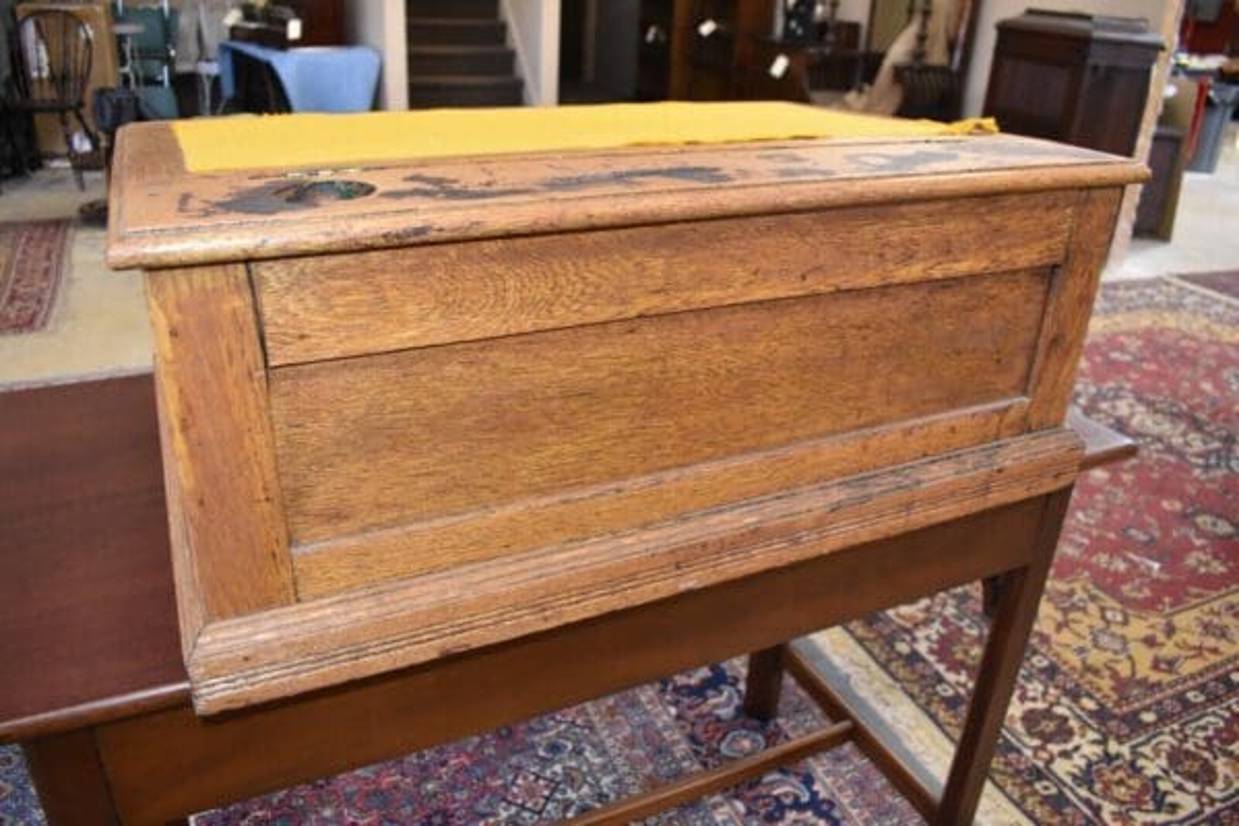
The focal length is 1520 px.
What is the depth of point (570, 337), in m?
1.33
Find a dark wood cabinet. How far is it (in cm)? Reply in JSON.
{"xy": [1072, 77], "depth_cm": 491.0}
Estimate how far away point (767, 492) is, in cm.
149.6
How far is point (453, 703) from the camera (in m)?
1.42
